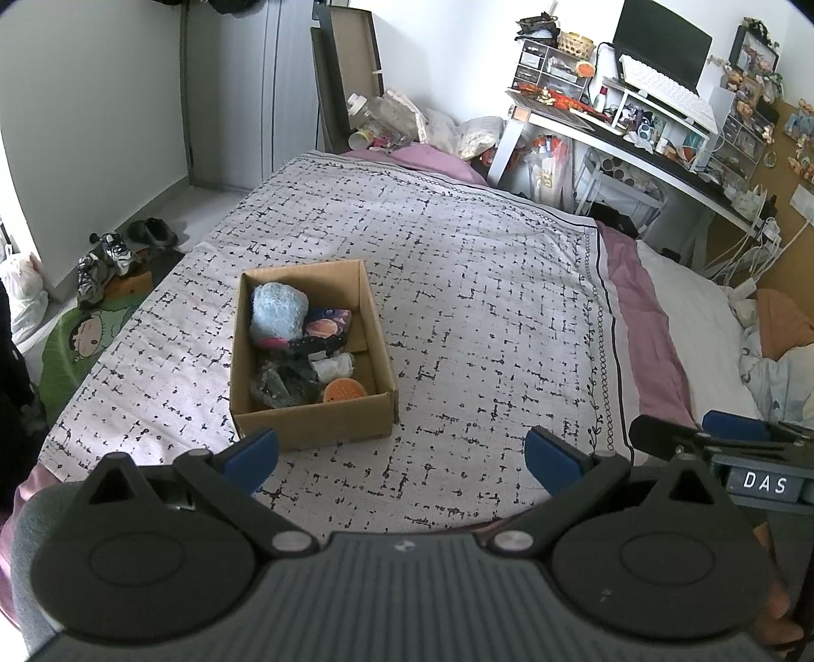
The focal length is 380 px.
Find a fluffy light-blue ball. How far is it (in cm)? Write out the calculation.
Location: (279, 310)
Endpoints: (277, 349), (280, 283)
Size in the image = √((280 - 277)² + (349 - 283)²) = 66 px
Physical size ≈ 7.4 cm
Distance = focal length · physical size / size in the image = 380 · 7.4 / 66 = 42.6 cm
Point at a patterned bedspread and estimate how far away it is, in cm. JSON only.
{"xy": [484, 305], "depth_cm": 55.6}
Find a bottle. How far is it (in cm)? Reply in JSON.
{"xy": [386, 119], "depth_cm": 97.8}
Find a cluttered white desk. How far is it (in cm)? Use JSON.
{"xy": [635, 137], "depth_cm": 78.8}
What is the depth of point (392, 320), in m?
0.518
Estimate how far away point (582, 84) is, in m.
0.860
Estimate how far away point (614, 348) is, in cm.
55.5
